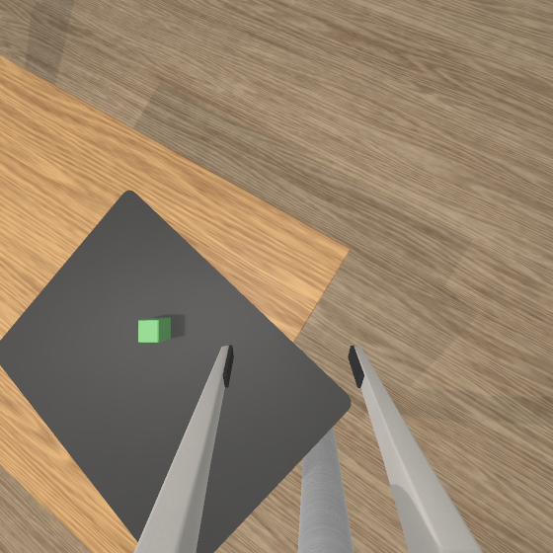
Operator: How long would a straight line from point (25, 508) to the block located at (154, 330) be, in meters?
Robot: They're about 1.685 meters apart.
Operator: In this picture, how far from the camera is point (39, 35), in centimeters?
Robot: Roughly 137.0 centimeters from the viewpoint.
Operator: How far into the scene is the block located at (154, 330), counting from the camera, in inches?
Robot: The depth is 14.5 inches.
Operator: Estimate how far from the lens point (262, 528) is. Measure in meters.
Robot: About 1.018 meters from the camera.
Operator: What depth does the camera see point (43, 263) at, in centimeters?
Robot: It's about 44.6 centimeters away.
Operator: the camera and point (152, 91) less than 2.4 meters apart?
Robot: Yes
